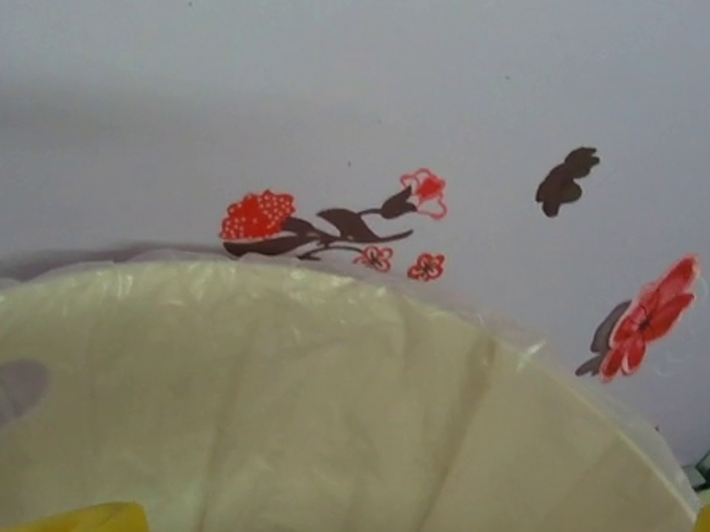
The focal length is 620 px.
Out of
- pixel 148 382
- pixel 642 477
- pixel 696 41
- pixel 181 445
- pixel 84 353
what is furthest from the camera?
pixel 696 41

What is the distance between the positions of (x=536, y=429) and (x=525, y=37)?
164mm

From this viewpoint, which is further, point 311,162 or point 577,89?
point 577,89

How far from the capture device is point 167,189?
0.825 ft

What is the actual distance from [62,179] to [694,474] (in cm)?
69.4

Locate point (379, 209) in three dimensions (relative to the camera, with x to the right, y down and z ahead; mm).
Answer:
(12, -26, 293)

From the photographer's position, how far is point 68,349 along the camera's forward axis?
22.0cm

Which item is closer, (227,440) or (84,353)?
(84,353)

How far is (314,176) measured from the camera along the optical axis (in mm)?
271

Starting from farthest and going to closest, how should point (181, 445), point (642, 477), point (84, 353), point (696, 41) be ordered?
point (696, 41), point (181, 445), point (84, 353), point (642, 477)

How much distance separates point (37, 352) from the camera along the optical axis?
21.2 centimetres

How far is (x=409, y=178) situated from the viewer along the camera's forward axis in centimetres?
28.8

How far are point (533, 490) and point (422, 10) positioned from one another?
0.191 metres

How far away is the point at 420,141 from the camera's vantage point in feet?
0.913

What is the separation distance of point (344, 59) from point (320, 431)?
0.516ft

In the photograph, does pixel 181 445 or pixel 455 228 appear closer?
pixel 181 445

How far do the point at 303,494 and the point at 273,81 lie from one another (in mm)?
188

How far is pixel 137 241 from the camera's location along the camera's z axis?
0.259m

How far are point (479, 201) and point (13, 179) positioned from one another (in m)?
0.199

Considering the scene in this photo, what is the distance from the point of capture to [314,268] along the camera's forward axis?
0.248 m

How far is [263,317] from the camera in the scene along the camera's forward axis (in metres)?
0.247

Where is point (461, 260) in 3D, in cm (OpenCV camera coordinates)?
(5.8, -0.3, 33.1)

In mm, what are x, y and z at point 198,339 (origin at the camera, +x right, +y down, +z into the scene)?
(-60, 29, 245)
